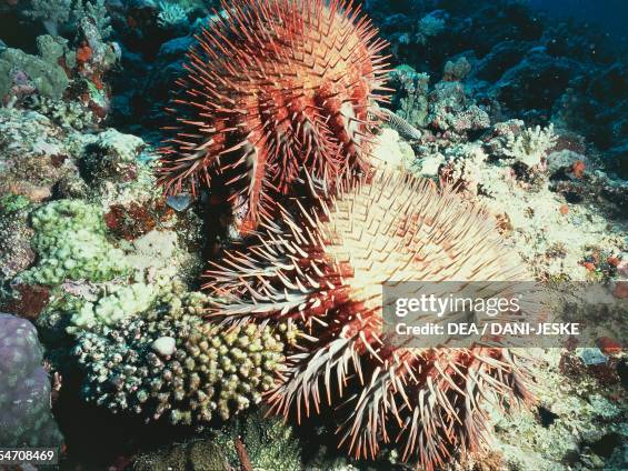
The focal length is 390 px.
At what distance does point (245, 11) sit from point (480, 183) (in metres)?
3.42

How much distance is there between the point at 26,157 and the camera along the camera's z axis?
12.4 ft

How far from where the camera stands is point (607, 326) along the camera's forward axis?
4370 mm

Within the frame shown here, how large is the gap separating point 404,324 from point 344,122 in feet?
5.61

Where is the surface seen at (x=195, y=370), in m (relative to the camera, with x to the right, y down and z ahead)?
(-0.87, 0.99, 2.86)

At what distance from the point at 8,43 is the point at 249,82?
6.51 meters

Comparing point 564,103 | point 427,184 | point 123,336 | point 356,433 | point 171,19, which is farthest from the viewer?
point 564,103

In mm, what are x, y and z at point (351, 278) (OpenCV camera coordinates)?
(267, 300, 2714)

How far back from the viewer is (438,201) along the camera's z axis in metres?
3.36

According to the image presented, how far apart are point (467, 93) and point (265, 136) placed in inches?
243

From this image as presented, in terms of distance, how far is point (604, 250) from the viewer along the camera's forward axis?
4.93m

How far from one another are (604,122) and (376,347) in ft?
28.5

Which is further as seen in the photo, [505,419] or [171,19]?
[171,19]

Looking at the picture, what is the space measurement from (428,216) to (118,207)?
287cm

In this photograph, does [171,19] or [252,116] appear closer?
[252,116]

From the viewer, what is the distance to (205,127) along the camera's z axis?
3.14 m

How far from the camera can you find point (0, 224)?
140 inches

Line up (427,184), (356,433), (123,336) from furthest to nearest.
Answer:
(427,184)
(123,336)
(356,433)

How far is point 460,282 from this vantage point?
2.77m

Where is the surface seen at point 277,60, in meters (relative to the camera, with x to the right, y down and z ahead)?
(-0.28, -1.36, 3.01)

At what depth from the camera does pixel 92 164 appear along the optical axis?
3809mm

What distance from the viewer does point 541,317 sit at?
3.26 metres

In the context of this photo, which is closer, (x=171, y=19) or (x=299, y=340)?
(x=299, y=340)
